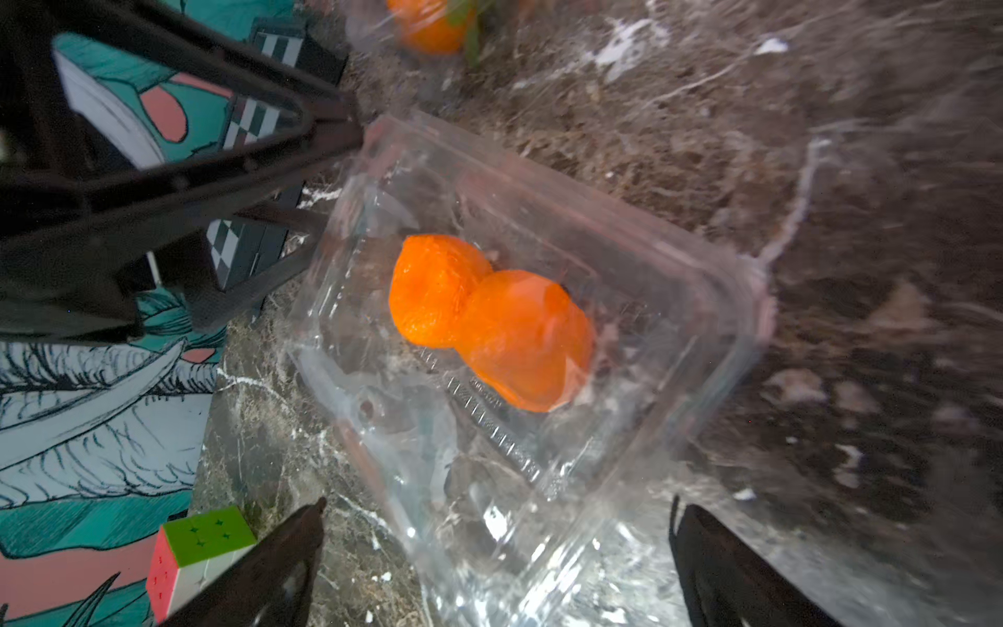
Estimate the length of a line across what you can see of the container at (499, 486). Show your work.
Real size: about 22.0 cm
Edges: (415, 567), (588, 187)
Apparent size = sqrt((588 - 415)^2 + (567 - 187)^2) = 418 px
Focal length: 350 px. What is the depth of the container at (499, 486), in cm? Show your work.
Distance = focal length * real size / apparent size = 350 * 22.0 / 418 = 18.4 cm
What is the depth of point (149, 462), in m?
0.410
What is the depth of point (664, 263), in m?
0.150
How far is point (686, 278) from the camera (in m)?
0.145
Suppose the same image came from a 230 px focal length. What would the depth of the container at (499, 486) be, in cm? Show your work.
Distance = focal length * real size / apparent size = 230 * 22.0 / 418 = 12.1 cm
